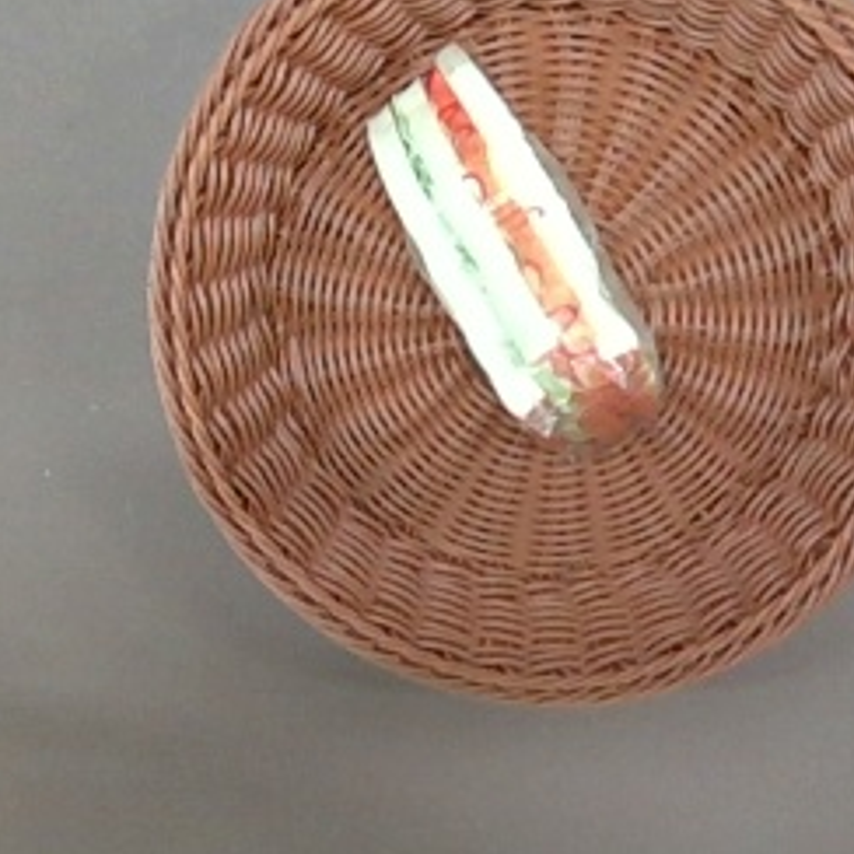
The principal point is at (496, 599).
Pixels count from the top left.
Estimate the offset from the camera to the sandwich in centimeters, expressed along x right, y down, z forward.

(0.5, -11.2, 43.6)

